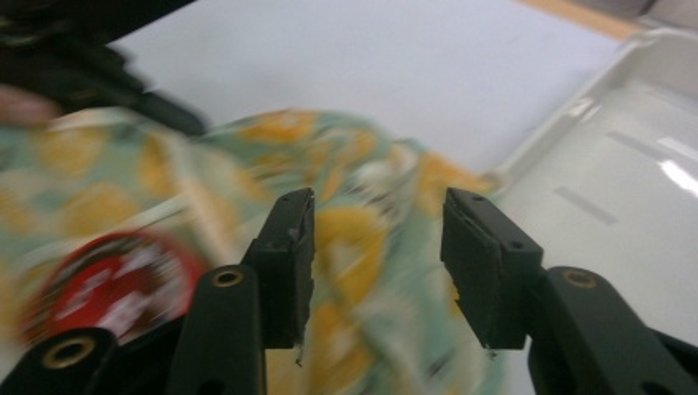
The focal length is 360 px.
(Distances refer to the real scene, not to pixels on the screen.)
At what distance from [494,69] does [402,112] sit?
8.7cm

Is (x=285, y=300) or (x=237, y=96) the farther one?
(x=237, y=96)

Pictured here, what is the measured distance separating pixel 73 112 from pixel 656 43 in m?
0.358

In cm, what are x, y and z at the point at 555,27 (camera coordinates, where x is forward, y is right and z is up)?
(31.0, 18.1, 14.8)

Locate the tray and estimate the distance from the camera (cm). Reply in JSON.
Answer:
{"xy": [626, 155], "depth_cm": 22.9}

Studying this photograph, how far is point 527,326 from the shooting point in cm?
7.2

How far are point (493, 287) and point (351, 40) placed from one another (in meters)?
0.300

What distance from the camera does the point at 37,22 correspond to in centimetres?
18.9

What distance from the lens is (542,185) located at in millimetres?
222

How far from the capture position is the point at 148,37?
14.20 inches

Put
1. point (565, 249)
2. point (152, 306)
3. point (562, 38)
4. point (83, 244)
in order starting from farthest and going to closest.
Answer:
point (562, 38), point (565, 249), point (83, 244), point (152, 306)

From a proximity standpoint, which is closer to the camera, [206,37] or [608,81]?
[608,81]

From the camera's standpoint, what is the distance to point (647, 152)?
229mm

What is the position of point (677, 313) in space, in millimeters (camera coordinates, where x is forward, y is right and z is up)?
(178, 164, -58)

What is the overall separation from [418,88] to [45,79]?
23.7 cm

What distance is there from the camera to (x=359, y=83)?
0.293 m

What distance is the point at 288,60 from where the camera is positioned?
318 mm

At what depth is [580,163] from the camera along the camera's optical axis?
0.228m
